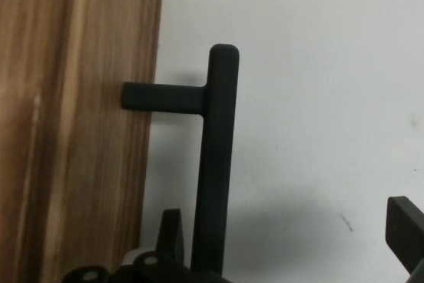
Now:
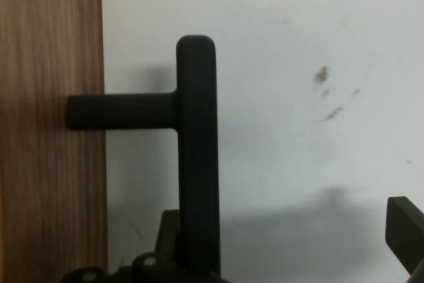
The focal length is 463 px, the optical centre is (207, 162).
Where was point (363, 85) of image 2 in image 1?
out of view
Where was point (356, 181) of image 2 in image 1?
out of view
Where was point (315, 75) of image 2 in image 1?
out of view
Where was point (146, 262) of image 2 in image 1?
on the gripper
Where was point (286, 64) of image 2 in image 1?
out of view
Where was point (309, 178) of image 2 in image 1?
out of view
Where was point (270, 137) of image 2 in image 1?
out of view
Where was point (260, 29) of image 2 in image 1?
out of view
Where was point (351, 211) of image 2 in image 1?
out of view
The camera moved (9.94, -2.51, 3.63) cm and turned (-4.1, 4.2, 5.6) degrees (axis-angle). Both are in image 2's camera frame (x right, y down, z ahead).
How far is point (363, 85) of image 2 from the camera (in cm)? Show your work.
Same point in image 1: out of view, so can't triangulate
Estimated depth ≈ 24.3 cm
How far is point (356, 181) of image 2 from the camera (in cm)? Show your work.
Same point in image 1: out of view, so can't triangulate
Estimated depth ≈ 24.2 cm
